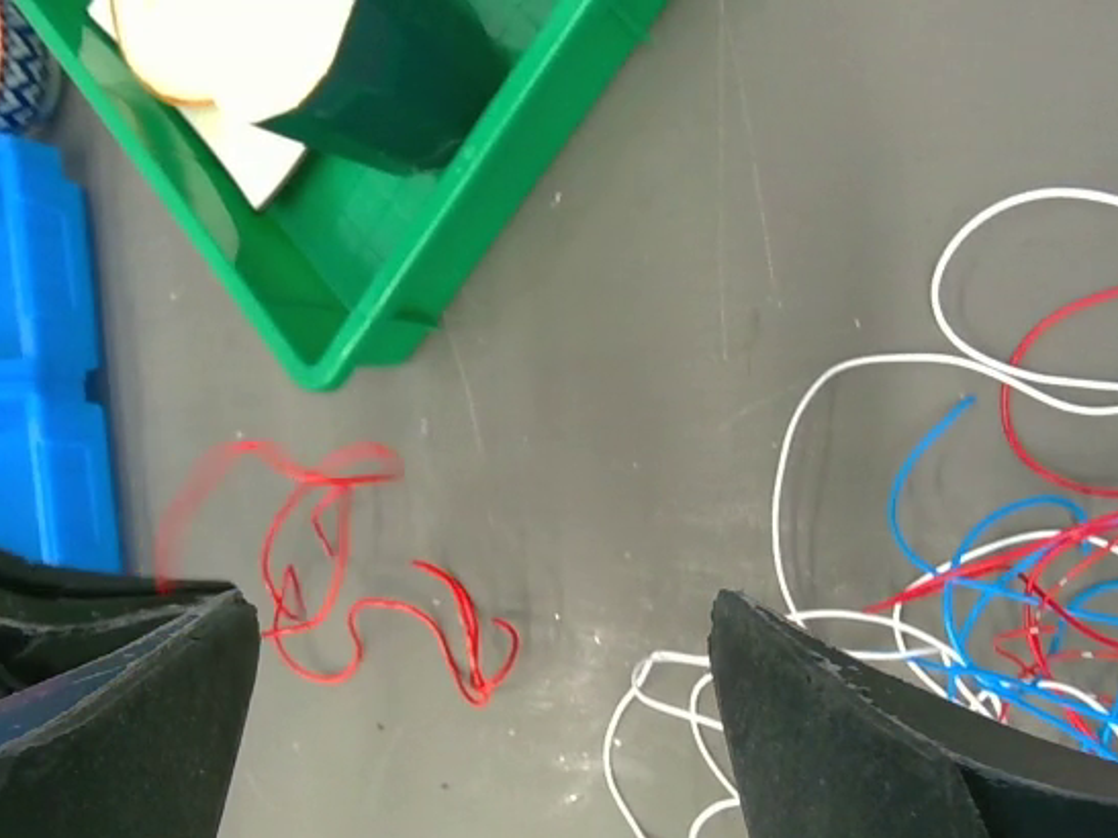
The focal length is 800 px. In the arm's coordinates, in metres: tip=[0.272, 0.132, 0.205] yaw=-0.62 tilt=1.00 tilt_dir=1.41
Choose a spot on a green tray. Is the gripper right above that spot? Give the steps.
Green tray: pixel (360, 254)
Spot straight below the gripper: (767, 545)
Error right in the image: about -0.205 m
Error up in the image: about 0.140 m
Image right, in the arm's axes = (cos(yaw), sin(yaw)) = (cos(-0.62), sin(-0.62)) = (0.814, -0.581)
Image up, in the arm's axes = (-sin(yaw), cos(yaw)) = (0.581, 0.814)
Move = error right * image right + error up * image up = -0.205 * (0.814, -0.581) + 0.140 * (0.581, 0.814) = (-0.086, 0.233) m
Goal = tip + move = (0.272, 0.132) + (-0.086, 0.233) = (0.186, 0.365) m
Length of the move = sqrt((-0.086)^2 + 0.233^2) = 0.248 m
Lined up (within 0.02 m)? 0.248 >= 0.02, so no
